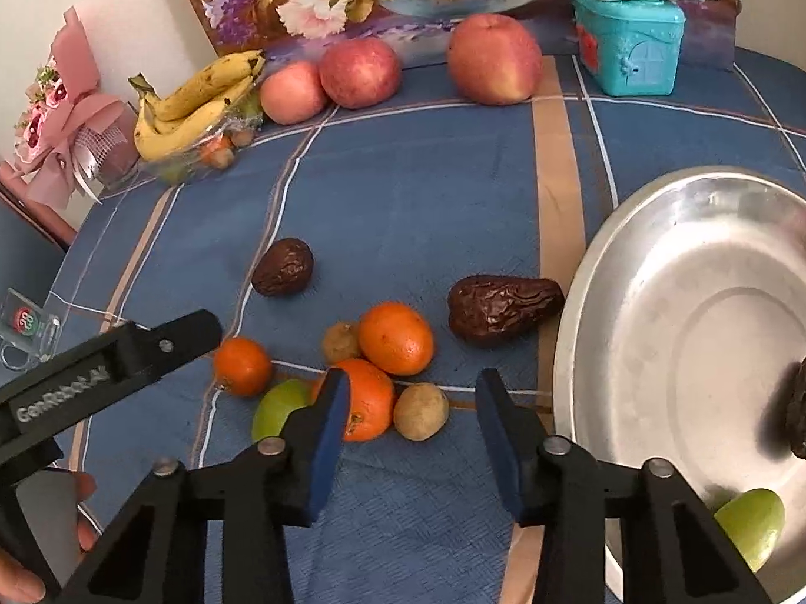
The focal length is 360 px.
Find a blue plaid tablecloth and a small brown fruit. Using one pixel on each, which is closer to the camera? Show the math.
Blue plaid tablecloth: pixel (411, 211), depth ≈ 22.3 cm
Small brown fruit: pixel (421, 411), depth ≈ 14.8 cm
Depths: 14.8 < 22.3
Answer: small brown fruit
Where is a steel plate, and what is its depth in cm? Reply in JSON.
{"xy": [617, 293], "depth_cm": 15.0}
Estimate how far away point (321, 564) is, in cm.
13.9
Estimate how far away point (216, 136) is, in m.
0.301
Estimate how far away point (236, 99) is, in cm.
31.1
